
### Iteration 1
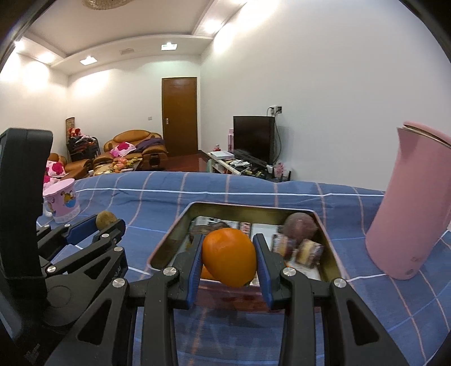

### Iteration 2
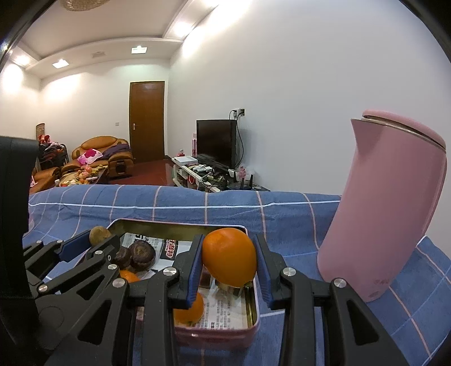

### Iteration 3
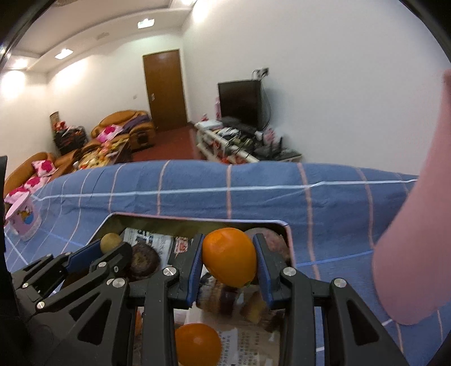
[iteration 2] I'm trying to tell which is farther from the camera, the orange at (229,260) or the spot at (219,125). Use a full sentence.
Out of the orange at (229,260) and the spot at (219,125), the one further from the camera is the spot at (219,125).
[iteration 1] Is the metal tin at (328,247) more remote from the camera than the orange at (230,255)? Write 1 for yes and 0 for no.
1
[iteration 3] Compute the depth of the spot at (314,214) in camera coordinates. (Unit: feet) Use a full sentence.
The spot at (314,214) sits 0.6ft from the camera.
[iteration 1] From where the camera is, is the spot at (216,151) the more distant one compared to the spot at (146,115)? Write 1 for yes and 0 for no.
0
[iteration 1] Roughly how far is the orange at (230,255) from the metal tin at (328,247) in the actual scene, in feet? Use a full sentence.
The segment joining the orange at (230,255) and the metal tin at (328,247) has a length of 0.5ft.
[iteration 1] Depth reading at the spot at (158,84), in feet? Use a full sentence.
The spot at (158,84) is at a depth of 11.2ft.
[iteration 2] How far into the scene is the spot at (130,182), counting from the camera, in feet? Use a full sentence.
The spot at (130,182) appears at a camera distance of 9.0ft.
